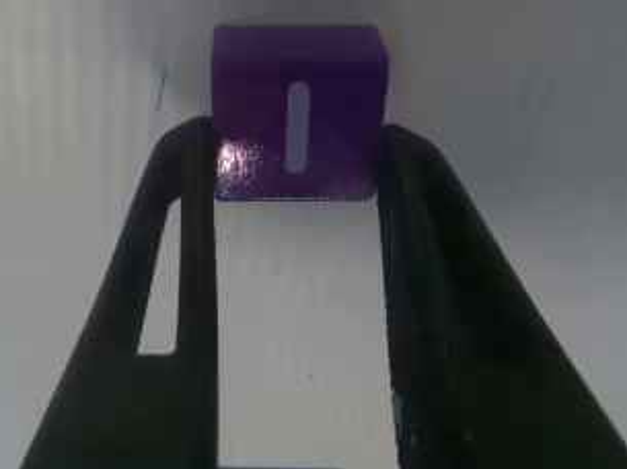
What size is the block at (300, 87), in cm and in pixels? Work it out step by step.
True span: about 3.0 cm
Edges: (300, 27), (300, 198)
Span in pixels = 198 - 27 = 171 px
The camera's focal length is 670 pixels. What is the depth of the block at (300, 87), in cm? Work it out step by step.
Depth = focal length * true span / span in pixels = 670 * 3.0 / 171 = 11.8 cm
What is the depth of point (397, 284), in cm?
9.5
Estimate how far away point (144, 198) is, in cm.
10.5
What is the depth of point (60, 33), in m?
0.123
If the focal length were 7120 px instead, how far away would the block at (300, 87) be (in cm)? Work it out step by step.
Depth = focal length * true span / span in pixels = 7120 * 3.0 / 171 = 124.9 cm
